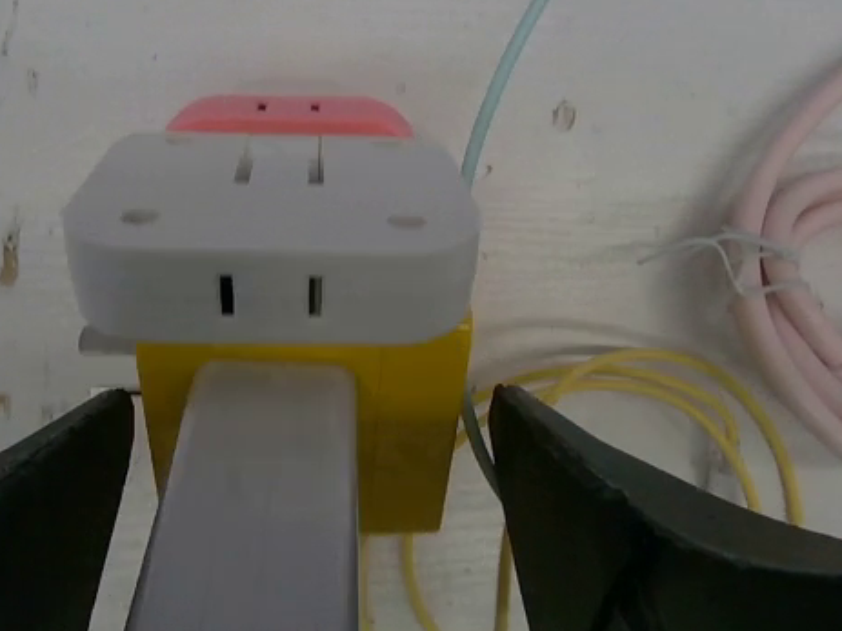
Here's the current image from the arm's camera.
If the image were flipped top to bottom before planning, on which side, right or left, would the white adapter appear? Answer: Left.
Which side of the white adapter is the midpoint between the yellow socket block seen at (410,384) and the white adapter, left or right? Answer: Right.
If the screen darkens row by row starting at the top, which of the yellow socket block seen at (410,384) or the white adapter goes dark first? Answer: The white adapter.
